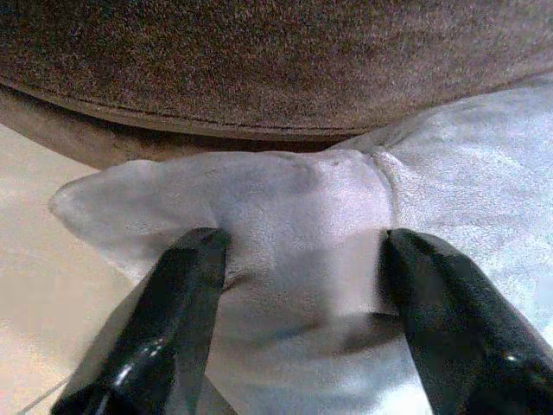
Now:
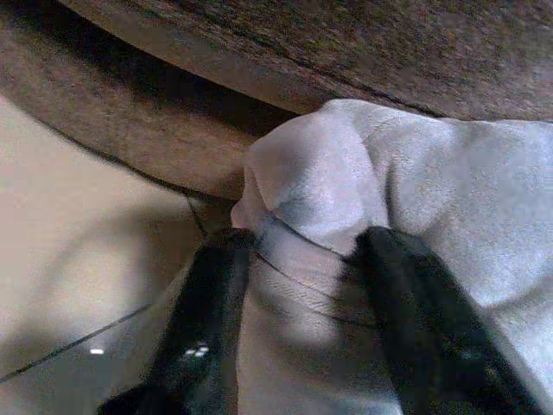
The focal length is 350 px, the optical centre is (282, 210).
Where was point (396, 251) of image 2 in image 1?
on the gripper
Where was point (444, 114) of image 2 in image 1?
[338, 138]
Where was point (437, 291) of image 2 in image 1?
on the gripper
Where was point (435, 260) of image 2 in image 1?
on the gripper
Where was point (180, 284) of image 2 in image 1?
on the gripper
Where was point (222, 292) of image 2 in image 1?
on the gripper
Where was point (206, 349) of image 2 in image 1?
on the gripper
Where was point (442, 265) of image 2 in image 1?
on the gripper
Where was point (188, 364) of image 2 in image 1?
on the gripper
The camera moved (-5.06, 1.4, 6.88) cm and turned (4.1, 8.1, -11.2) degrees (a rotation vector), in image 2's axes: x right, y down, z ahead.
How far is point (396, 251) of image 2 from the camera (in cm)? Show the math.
Same point in image 1: it moves with the camera, so can't triangulate
Depth by eye ≈ 8.1 cm
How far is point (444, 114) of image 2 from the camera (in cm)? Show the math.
Same point in image 1: (338, 138)
Lens distortion: small
Corrected for the turn = (338, 138) rotated by (-4.1, -8.1, 11.2) degrees = (298, 172)
Parallax in x = 298 - 444 = -146 px
Pixels from centre = 298 - 282 = 16 px
Depth = (focal length × move right - pixels from centre × move ahead) / parallax = (350 × (-5.06) - 16 × 6.88) / (-146) = (-1771 - 110.08) / (-146) = -1881.08 / (-146) = 12.9 cm
